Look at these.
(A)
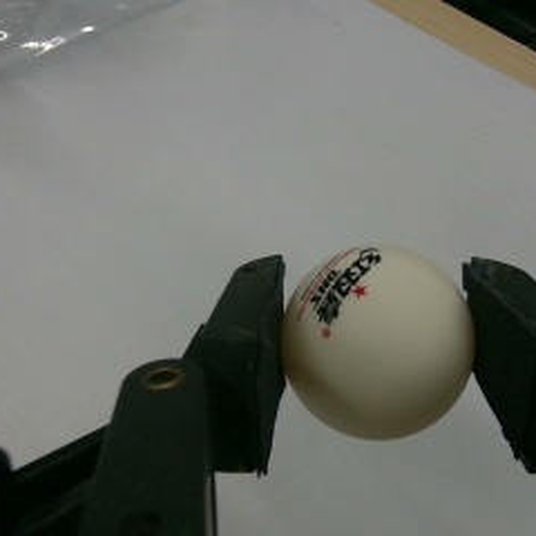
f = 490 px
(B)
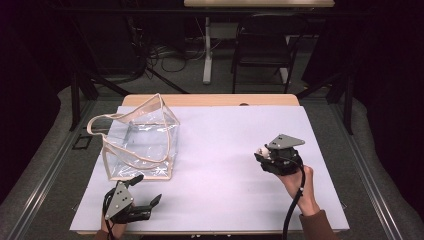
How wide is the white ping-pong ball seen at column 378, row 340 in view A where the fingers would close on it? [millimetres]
37
